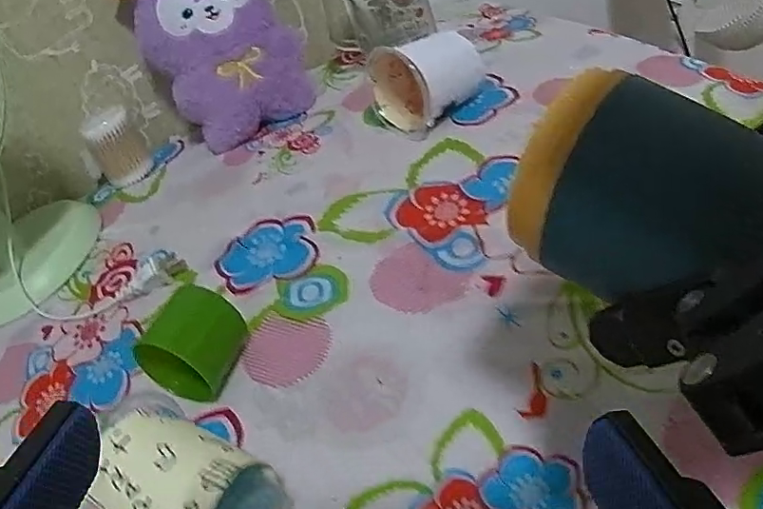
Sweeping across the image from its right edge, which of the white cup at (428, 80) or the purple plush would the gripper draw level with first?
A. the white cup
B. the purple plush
A

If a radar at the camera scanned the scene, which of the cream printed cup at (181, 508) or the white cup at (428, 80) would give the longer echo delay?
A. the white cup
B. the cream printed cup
A

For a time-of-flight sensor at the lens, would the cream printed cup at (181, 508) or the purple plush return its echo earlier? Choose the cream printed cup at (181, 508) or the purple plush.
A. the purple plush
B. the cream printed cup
B

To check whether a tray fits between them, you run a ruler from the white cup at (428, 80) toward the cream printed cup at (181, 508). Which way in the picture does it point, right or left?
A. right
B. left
B

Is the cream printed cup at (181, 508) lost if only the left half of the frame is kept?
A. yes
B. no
B

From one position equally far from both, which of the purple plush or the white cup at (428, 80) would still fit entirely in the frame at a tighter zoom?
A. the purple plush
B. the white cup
B

